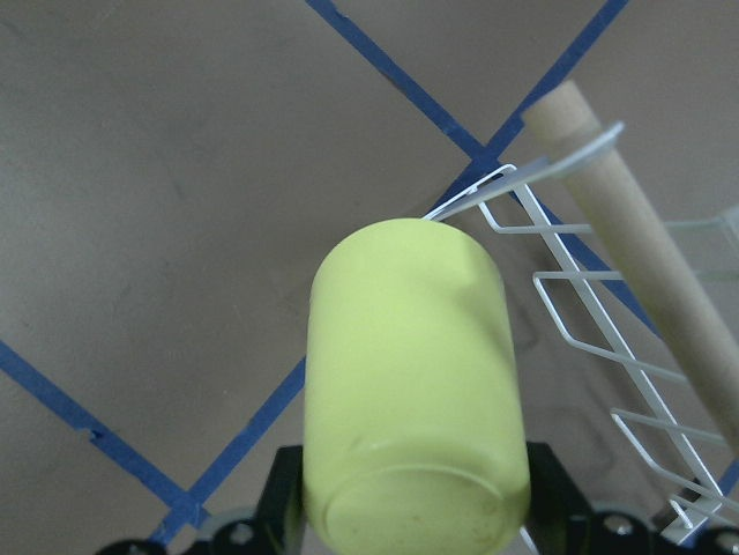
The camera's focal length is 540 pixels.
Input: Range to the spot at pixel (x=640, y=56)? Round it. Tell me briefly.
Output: Depth: 31 centimetres.
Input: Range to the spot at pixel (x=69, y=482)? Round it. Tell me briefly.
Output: Depth: 26 centimetres.
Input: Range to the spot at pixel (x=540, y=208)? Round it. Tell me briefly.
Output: Depth: 29 centimetres.
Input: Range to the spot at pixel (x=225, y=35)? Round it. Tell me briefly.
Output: Depth: 28 centimetres.
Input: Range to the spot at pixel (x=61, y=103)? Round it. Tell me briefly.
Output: Depth: 26 centimetres.
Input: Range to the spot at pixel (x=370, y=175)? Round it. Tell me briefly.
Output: Depth: 29 centimetres.
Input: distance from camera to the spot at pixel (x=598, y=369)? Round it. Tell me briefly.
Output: Looks like 30 centimetres.
